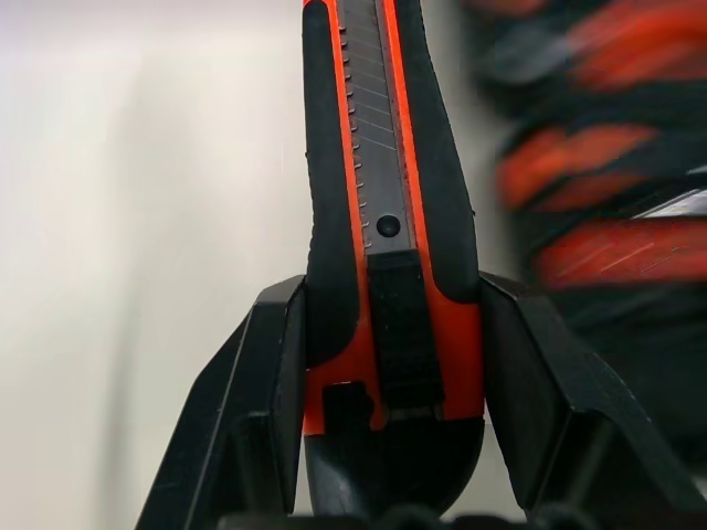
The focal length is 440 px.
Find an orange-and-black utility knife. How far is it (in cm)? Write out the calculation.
Position in the image: (393, 407)
Endpoints: (309, 257), (476, 257)
Span in pixels = 476 - 309 = 167 px
True span ≈ 3.5 cm
Distance = focal length * true span / span in pixels = 440 * 3.5 / 167 = 9.2 cm
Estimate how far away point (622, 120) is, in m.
0.17
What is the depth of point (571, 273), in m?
0.15
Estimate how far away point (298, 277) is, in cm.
9.4
